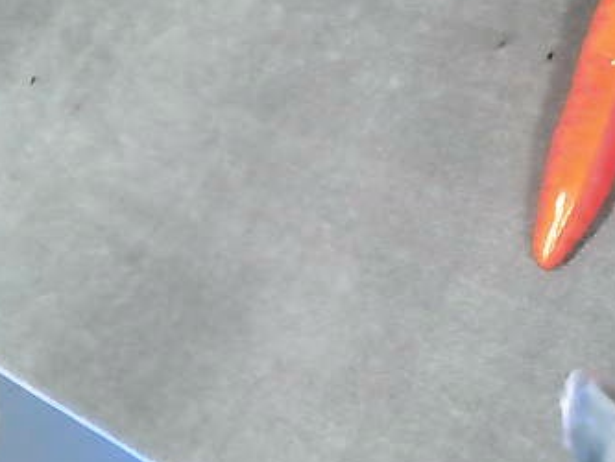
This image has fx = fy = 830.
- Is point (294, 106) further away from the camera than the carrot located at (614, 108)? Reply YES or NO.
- YES
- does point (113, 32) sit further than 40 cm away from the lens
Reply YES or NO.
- YES
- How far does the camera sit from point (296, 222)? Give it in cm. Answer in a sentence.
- The range from the camera to point (296, 222) is 40.6 cm.
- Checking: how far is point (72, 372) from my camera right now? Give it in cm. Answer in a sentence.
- The camera sees point (72, 372) at a depth of 40.9 cm.
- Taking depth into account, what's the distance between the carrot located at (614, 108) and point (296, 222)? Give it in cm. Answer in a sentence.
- Taking depth into account, the carrot located at (614, 108) and point (296, 222) are 15.1 cm apart.
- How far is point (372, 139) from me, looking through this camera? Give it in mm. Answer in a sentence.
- The distance between the lens and point (372, 139) is 412 mm.
